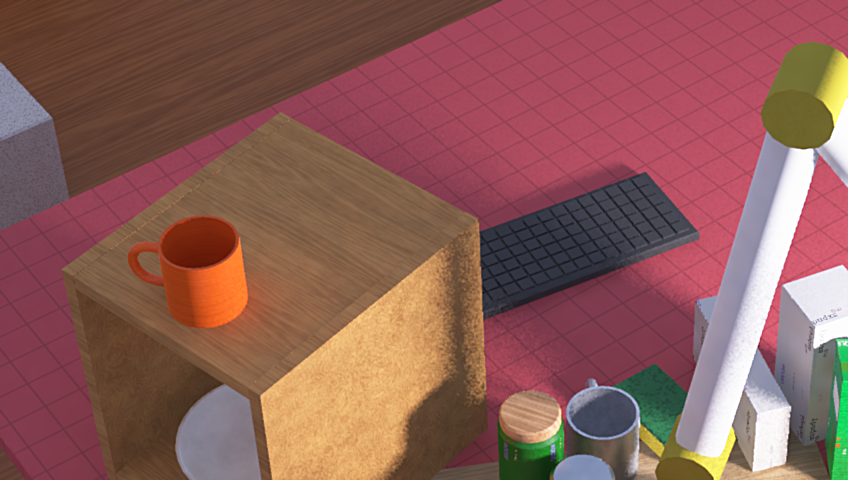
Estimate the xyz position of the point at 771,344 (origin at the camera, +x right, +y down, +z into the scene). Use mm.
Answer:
(398, 120, 2521)

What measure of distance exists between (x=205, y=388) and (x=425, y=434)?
277mm

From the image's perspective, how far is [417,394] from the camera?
7.526ft

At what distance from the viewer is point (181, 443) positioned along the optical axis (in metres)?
2.379

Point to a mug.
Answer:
(605,428)

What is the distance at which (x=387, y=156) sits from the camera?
2803 mm

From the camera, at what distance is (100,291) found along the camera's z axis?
7.169 feet

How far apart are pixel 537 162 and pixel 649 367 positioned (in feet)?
1.358

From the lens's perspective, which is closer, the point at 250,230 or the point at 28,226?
the point at 250,230

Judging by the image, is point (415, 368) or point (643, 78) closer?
point (415, 368)

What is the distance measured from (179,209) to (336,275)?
7.79 inches

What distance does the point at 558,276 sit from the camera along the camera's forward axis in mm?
2598

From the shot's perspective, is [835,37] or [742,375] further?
[835,37]

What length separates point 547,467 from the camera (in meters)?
2.271

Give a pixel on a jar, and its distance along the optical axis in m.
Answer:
(529, 436), 2.238 m

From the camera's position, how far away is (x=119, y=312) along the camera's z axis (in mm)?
2176

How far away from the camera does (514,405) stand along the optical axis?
226.6 cm

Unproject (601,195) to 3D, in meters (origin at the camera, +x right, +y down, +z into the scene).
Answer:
(0.218, -0.055, 2.701)

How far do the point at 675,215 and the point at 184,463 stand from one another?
69.4 cm
